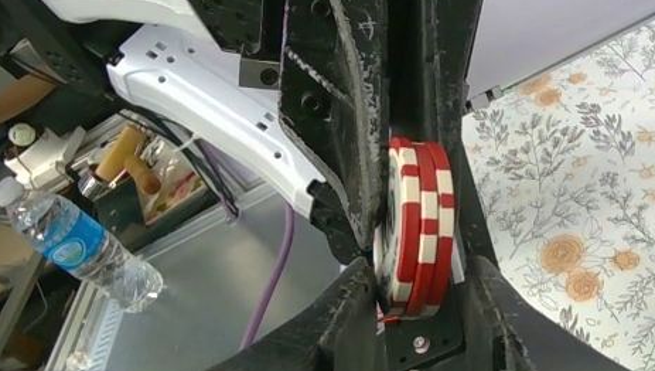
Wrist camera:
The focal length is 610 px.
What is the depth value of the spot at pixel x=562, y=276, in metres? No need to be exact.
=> Approximately 0.48 m.
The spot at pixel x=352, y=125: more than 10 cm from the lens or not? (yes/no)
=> Yes.
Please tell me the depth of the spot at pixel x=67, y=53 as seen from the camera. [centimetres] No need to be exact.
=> Approximately 49 cm.
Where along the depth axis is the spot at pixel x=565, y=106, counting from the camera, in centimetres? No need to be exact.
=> Approximately 62 cm.
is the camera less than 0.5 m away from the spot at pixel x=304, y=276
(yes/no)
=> No.
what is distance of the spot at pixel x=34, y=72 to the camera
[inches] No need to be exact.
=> Approximately 24 in.
